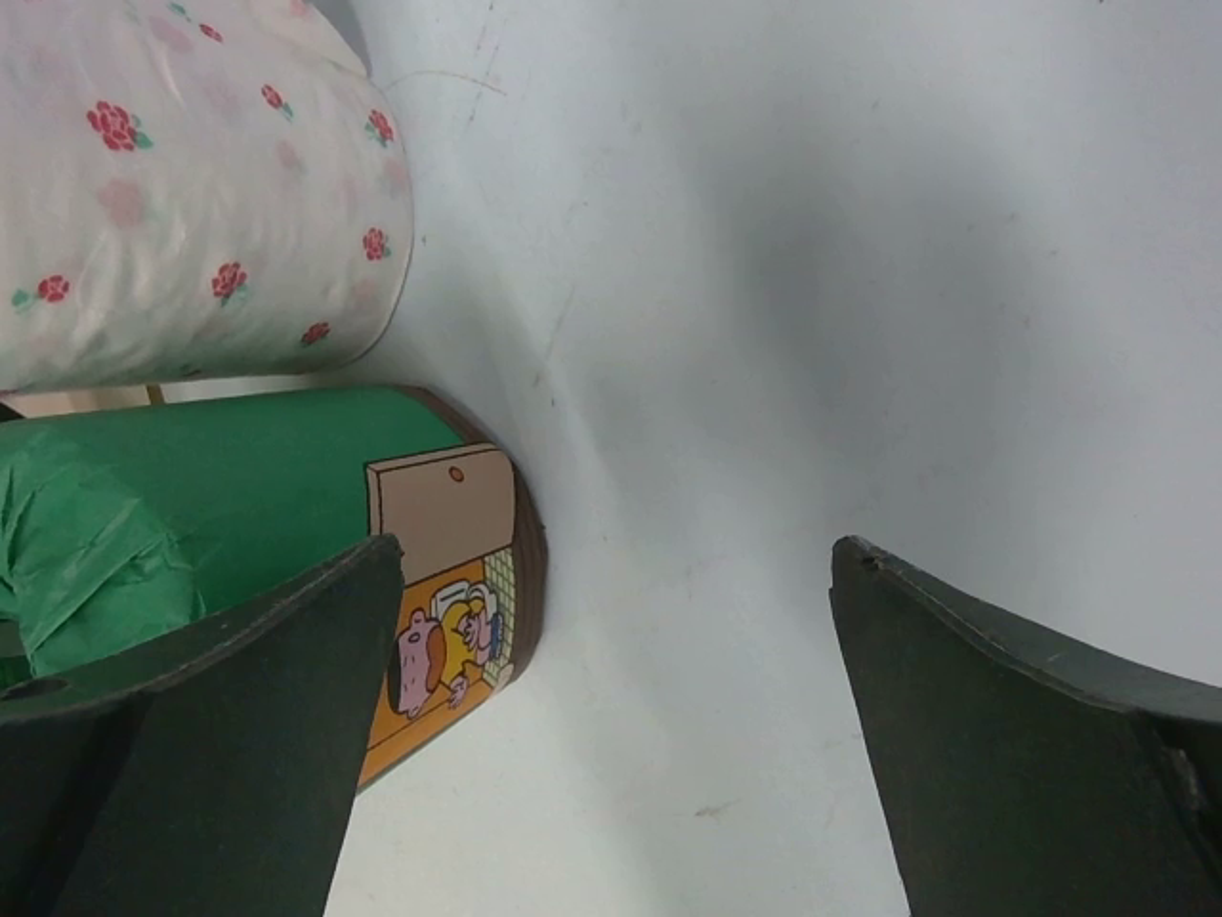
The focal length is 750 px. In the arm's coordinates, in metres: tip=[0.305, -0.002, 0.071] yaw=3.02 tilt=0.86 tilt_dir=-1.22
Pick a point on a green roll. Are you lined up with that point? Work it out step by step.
Green roll: pixel (172, 497)
Going straight down, the gripper lands at: (713, 500)
Error right in the image ≈ -0.065 m
Error up in the image ≈ 0.013 m
Image right, in the arm's axes = (cos(yaw), sin(yaw)) = (cos(3.02), sin(3.02)) = (-0.993, 0.121)
Image up, in the arm's axes = (-sin(yaw), cos(yaw)) = (-0.121, -0.993)
Move = error right * image right + error up * image up = -0.065 * (-0.993, 0.121) + 0.013 * (-0.121, -0.993) = (0.063, -0.021) m
New position = tip + move = (0.305, -0.002) + (0.063, -0.021) = (0.368, -0.023) m
Distance to move = sqrt(0.063^2 + (-0.021)^2) = 0.066 m
Lined up (within 0.02 m)? 0.066 >= 0.02, so no
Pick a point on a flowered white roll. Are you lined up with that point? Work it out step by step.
Flowered white roll: pixel (191, 191)
Going straight down, the gripper lands at: (713, 500)
Error right in the image ≈ -0.093 m
Error up in the image ≈ 0.074 m
Image right, in the arm's axes = (cos(yaw), sin(yaw)) = (cos(3.02), sin(3.02)) = (-0.993, 0.121)
Image up, in the arm's axes = (-sin(yaw), cos(yaw)) = (-0.121, -0.993)
Move = error right * image right + error up * image up = -0.093 * (-0.993, 0.121) + 0.074 * (-0.121, -0.993) = (0.083, -0.085) m
New position = tip + move = (0.305, -0.002) + (0.083, -0.085) = (0.388, -0.087) m
Distance to move = sqrt(0.083^2 + (-0.085)^2) = 0.119 m
Lined up (within 0.02 m)? 0.119 >= 0.02, so no
